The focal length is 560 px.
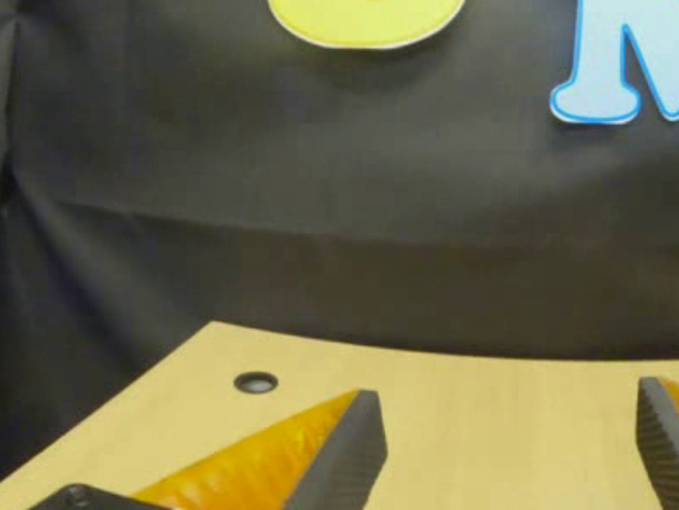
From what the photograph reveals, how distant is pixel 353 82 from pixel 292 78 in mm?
92

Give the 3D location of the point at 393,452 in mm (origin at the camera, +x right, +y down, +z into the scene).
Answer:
(48, 260, 605)

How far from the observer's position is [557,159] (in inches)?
26.61

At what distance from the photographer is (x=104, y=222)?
0.938 meters

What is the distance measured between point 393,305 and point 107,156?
0.555 m

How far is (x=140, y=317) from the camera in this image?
0.977 metres

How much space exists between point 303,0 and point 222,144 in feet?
0.882

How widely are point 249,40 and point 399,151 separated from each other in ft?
0.964

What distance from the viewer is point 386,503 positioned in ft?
1.704

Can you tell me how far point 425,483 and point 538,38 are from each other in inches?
24.93

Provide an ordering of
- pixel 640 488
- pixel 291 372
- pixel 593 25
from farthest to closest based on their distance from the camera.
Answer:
1. pixel 291 372
2. pixel 593 25
3. pixel 640 488

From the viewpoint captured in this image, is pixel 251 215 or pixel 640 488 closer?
pixel 640 488

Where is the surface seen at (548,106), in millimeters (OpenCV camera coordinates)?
(270, -219, 657)

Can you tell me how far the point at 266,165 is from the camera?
80.4cm

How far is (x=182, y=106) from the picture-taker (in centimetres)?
81.8

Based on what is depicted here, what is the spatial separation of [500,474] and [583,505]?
0.101m

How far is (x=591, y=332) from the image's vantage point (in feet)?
2.432

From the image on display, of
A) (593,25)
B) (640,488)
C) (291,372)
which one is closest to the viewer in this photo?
(640,488)

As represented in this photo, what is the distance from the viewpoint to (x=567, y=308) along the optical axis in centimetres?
74.0

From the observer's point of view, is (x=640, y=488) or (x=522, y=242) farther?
(x=522, y=242)

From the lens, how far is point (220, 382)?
76.7 cm

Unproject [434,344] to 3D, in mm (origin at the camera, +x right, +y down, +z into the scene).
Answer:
(137, 156, 821)

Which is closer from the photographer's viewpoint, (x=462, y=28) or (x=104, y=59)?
(x=462, y=28)
